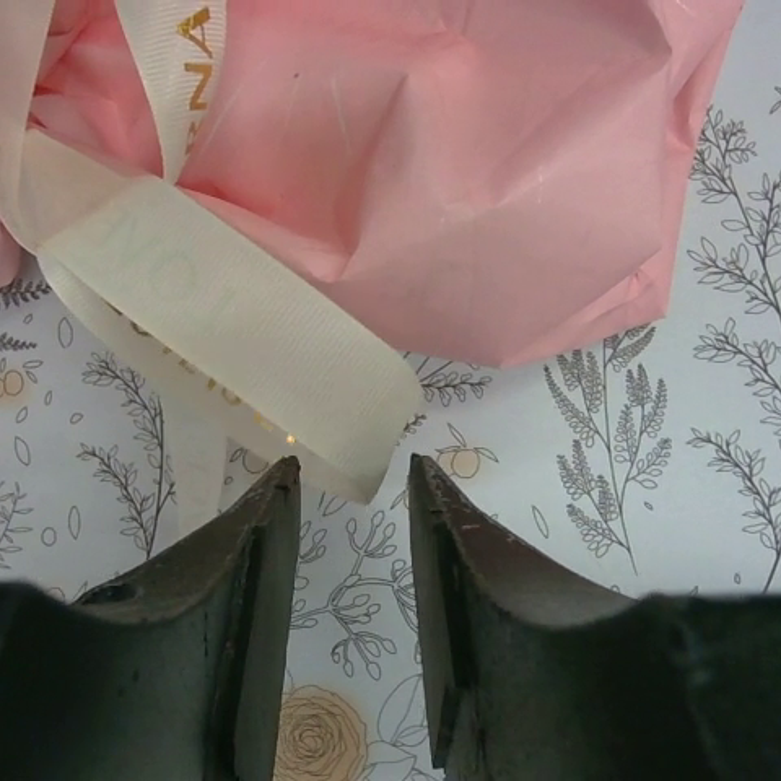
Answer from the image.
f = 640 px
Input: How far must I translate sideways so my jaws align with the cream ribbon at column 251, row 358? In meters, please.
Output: Left: 0.019 m.
